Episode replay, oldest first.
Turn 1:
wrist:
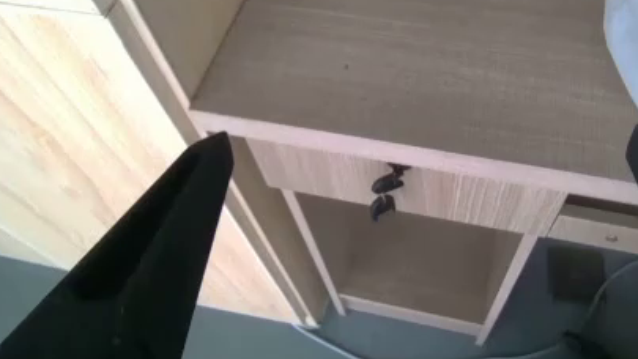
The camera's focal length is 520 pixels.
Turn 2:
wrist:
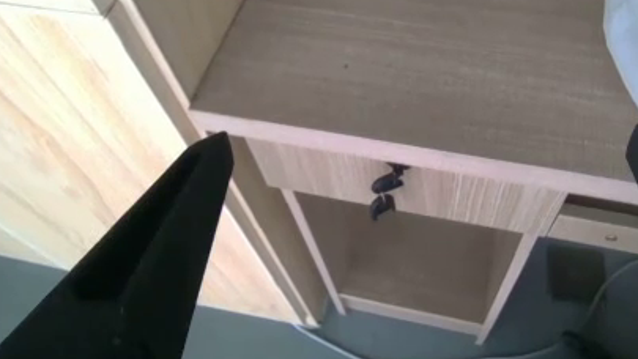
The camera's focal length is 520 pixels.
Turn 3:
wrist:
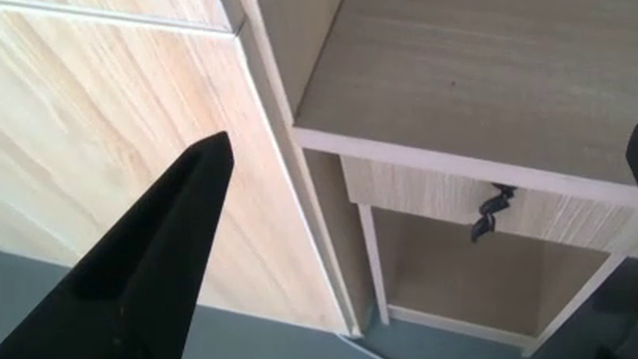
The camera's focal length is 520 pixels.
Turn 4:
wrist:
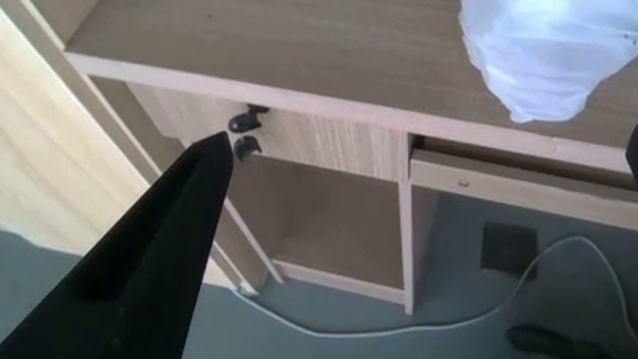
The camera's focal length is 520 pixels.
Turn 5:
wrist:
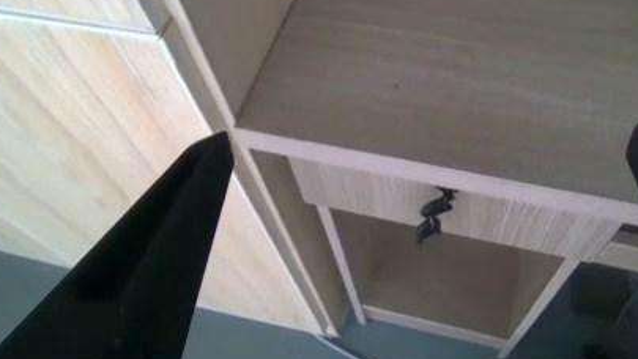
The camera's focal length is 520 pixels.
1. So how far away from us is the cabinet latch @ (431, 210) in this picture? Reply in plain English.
The z-distance from the camera to the cabinet latch @ (431, 210) is 39.2 cm.
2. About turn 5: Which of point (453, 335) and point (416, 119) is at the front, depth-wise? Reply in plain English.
Of point (453, 335) and point (416, 119), nearest the camera position is point (416, 119).
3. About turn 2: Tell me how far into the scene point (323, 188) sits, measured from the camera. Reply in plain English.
The z-distance from the camera to point (323, 188) is 48.7 cm.
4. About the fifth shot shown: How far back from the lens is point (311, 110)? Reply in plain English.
Point (311, 110) lies at roughly 37.0 cm from the camera.
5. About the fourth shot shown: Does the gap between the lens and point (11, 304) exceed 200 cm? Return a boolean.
false
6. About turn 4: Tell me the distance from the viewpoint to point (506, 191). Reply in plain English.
Along the camera's viewing axis, point (506, 191) is 46.7 cm out.
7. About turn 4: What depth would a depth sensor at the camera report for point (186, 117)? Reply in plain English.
As far as I can tell, point (186, 117) is 52.0 cm from the camera.
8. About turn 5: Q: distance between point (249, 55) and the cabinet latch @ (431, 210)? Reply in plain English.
Point (249, 55) and the cabinet latch @ (431, 210) sit about 17.9 cm from each other.
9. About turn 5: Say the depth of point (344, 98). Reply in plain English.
The depth of point (344, 98) is 37.1 cm.
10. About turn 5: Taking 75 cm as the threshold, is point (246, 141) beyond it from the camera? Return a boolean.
false
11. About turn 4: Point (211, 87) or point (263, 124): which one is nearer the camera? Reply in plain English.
Of point (211, 87) and point (263, 124), the camera is closer to point (211, 87).
